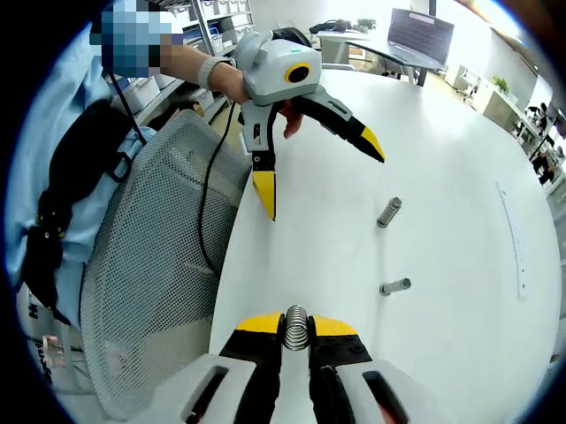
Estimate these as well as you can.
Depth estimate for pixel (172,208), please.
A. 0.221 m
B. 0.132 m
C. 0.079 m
A.
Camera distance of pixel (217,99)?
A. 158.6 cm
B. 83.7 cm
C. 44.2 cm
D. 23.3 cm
A.
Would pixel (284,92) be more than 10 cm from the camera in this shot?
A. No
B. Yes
B.
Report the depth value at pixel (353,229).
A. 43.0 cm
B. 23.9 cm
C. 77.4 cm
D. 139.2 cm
B.
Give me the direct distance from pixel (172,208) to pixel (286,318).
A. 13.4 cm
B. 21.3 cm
B.
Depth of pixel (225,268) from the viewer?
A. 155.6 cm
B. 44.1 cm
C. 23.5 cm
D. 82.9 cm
C.
